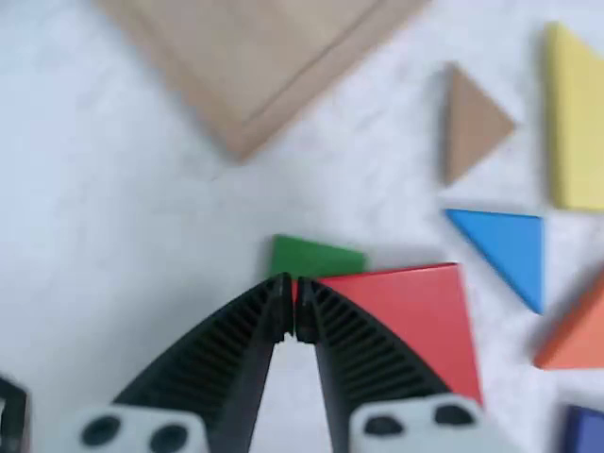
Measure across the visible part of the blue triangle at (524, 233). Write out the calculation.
Actual span ~ 2.7 cm
Edges: (490, 264), (543, 217)
Span in pixels = sqrt((543 - 490)**2 + (264 - 217)**2) = 71 px
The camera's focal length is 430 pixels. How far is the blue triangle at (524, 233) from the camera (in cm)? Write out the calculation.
Depth = focal length * actual span / span in pixels = 430 * 2.7 / 71 = 16.4 cm
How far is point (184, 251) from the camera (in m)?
0.190
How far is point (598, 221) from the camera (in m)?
0.173
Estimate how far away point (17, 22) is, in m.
0.209
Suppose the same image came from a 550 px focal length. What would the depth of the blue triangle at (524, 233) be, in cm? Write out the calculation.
Depth = focal length * actual span / span in pixels = 550 * 2.7 / 71 = 20.9 cm
